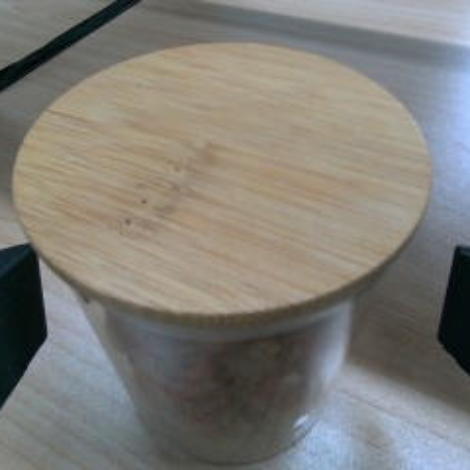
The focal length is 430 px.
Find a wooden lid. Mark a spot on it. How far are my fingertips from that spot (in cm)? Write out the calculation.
Where the fingertips would meet: pixel (236, 261), depth ≈ 11.2 cm
Wooden lid: pixel (222, 171), depth ≈ 8.5 cm
Ahead = object depth - fingertip depth = 8.5 - 11.2 = -2.7 cm
Right of the fingertips ≈ -0.5 cm
Down from the fingertips ≈ -1.9 cm
Total distance = √(ahead² + right² + down²) = √((-2.7)² + (-0.5)² + (-1.9)²) = 3.3 cm
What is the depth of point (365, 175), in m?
0.082
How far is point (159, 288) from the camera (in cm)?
6.9
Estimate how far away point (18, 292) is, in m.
0.081
